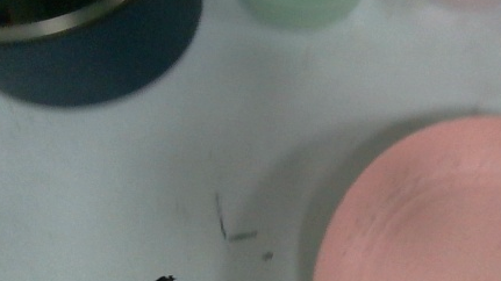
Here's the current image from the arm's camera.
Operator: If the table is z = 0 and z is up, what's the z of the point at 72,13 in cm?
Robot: 9.1 cm
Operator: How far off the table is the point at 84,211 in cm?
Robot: 0.0 cm
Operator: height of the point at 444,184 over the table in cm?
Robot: 1.6 cm
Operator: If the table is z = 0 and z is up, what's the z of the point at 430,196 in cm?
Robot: 1.6 cm
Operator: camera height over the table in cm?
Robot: 27.9 cm
